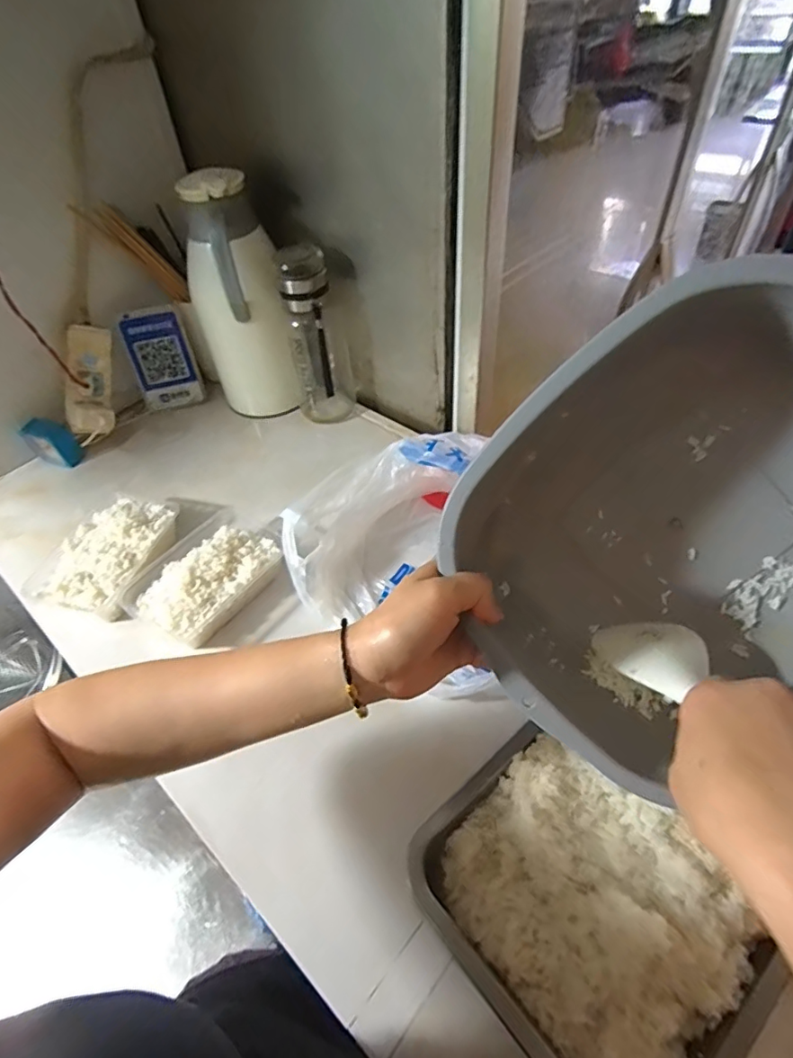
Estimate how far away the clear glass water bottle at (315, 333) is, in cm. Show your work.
Edge pixels: (298, 244), (333, 423)
True size ~ 25.7 cm
Apparent size = sqrt((333 - 298)**2 + (423 - 244)**2) = 182 px
Focal length ~ 540 px
Depth = focal length * true size / apparent size = 540 * 25.7 / 182 = 76.3 cm
